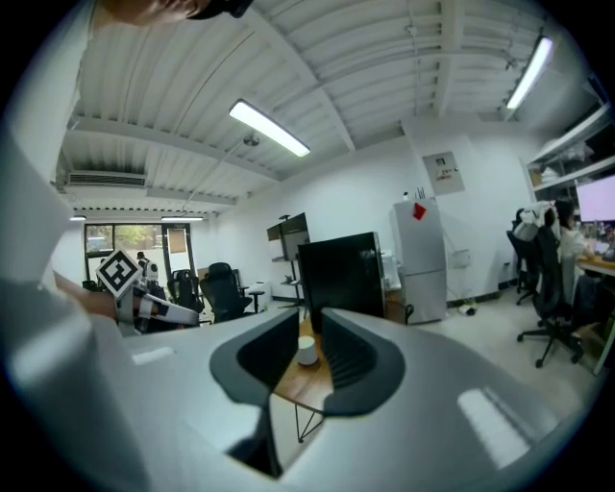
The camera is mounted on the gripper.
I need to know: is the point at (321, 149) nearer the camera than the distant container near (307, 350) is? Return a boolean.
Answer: False
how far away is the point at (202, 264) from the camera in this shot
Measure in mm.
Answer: 4194 mm.
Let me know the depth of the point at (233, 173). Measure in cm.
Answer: 260.6 cm.
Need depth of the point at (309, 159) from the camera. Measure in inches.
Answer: 103.5 in.
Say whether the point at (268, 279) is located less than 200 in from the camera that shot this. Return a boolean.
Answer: True
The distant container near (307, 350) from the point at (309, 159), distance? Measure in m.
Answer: 2.957 m.
